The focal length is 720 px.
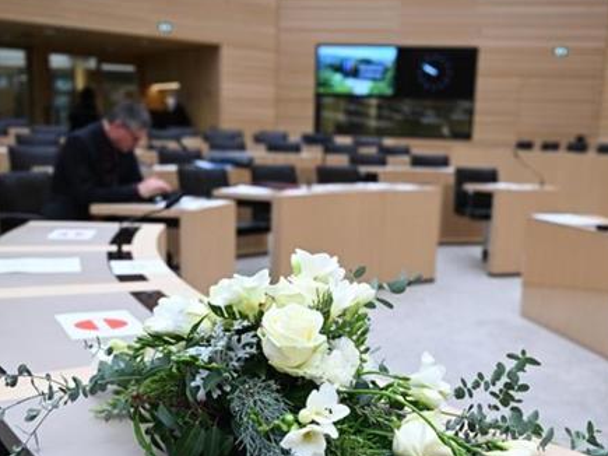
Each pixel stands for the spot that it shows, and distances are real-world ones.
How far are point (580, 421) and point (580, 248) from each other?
5.16 feet

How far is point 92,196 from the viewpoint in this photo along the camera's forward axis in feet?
13.8

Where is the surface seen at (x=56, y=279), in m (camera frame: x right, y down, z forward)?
(-0.81, 0.17, 2.41)

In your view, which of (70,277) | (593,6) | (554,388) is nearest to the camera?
(70,277)

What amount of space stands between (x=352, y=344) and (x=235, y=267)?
4794 millimetres

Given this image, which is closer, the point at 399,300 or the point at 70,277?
the point at 70,277

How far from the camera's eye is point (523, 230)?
21.5 ft

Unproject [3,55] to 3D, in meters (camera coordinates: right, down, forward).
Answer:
(-5.81, -3.33, 14.60)

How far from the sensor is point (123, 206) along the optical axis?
420cm

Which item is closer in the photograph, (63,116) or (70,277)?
(70,277)

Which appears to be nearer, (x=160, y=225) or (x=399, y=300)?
(x=160, y=225)

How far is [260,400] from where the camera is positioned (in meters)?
0.94

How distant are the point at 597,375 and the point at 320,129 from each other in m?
9.71

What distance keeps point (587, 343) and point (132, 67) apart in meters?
13.7

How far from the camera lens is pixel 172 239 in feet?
15.5

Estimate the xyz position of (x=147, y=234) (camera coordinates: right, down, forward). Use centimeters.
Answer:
(-71, 3, 335)

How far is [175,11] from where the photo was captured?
473 inches

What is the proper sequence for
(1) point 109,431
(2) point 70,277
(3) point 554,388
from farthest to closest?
(3) point 554,388 > (2) point 70,277 > (1) point 109,431

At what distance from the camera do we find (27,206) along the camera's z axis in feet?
15.1

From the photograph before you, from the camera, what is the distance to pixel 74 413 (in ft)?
4.21

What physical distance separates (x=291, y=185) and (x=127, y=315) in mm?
4041

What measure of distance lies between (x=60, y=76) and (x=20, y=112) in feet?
3.61

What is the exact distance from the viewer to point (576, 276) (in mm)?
4516
